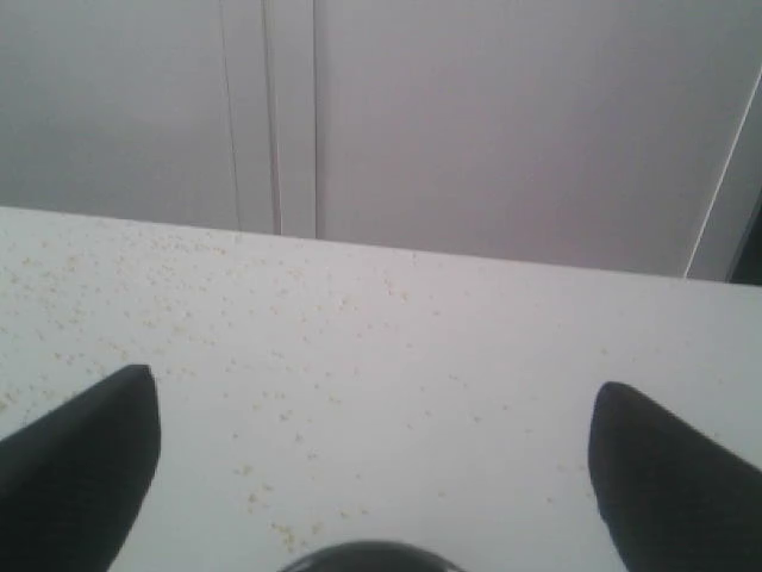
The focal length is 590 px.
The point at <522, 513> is 0.0 centimetres above the table.
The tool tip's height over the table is 11.6 centimetres.
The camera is 20.7 centimetres above the table.
